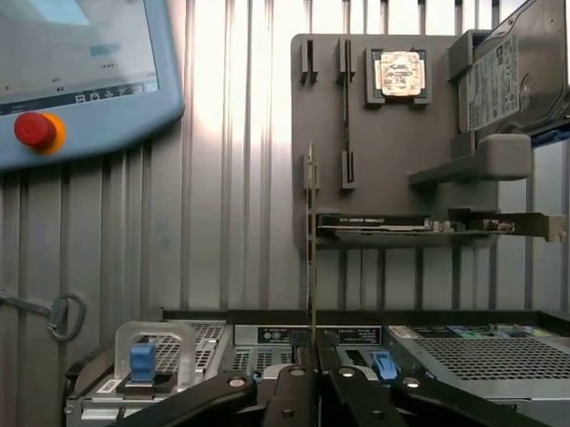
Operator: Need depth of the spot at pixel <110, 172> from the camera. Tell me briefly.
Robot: The spot at pixel <110, 172> has a depth from the camera of 14.5 inches.
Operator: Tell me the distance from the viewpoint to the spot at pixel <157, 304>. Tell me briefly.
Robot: Measured from the camera, the spot at pixel <157, 304> is 14.3 inches away.
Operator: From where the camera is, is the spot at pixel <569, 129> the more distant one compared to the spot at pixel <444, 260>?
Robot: No.
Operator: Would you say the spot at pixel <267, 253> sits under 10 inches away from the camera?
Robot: No.
